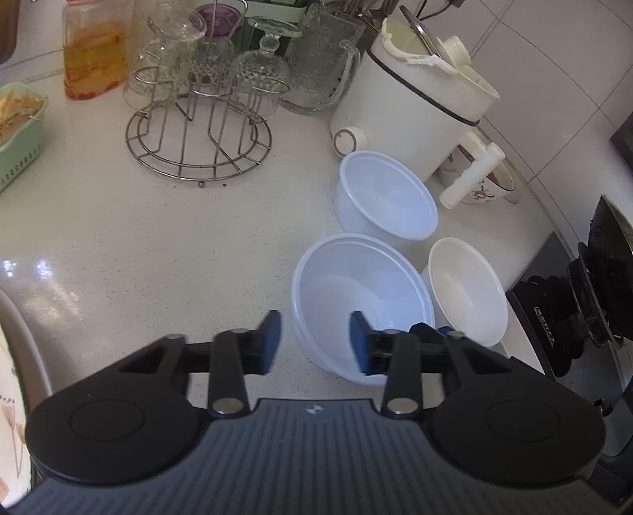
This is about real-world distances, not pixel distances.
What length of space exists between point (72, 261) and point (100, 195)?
0.231 feet

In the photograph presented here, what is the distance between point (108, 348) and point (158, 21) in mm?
288

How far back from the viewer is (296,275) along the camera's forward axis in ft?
0.640

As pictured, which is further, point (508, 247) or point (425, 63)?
point (508, 247)

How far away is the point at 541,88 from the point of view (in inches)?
22.30

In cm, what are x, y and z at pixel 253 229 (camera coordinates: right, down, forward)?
(-5.5, -1.7, 25.9)

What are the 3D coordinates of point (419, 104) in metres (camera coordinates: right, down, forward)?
(0.109, -0.152, 0.274)

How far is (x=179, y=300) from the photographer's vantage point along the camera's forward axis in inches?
7.84

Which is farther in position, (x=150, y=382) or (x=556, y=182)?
(x=556, y=182)

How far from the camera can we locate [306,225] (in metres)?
0.285

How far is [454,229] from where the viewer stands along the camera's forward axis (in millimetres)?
387

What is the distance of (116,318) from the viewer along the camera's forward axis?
171mm

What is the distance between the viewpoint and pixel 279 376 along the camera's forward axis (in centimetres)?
19.9

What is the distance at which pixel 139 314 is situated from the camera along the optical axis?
18.1 centimetres

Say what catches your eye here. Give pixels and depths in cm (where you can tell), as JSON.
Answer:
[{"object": "wire glass rack", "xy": [197, 131]}, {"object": "floral plate", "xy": [12, 396]}, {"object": "green basket", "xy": [15, 146]}, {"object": "white cooker pot", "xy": [415, 111], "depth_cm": 28.1}, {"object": "white bowl", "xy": [467, 293], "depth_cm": 30.7}]

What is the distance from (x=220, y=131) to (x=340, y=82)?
15.7 centimetres

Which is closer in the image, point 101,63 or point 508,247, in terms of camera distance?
point 101,63

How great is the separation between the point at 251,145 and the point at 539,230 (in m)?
0.663
